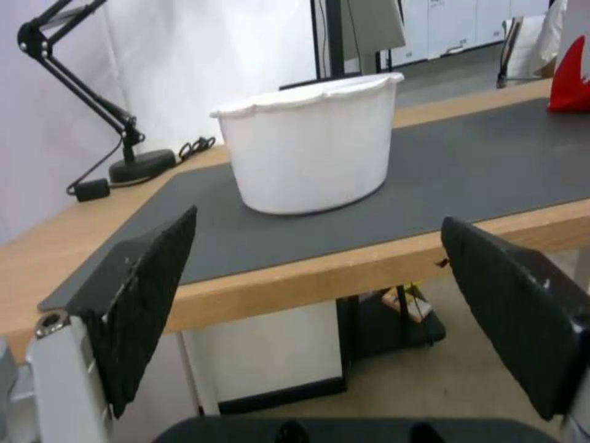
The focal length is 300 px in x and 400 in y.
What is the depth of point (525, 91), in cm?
74.9
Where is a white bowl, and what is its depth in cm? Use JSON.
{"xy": [308, 146], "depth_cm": 29.5}
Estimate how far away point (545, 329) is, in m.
0.074
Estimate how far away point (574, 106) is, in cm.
47.7
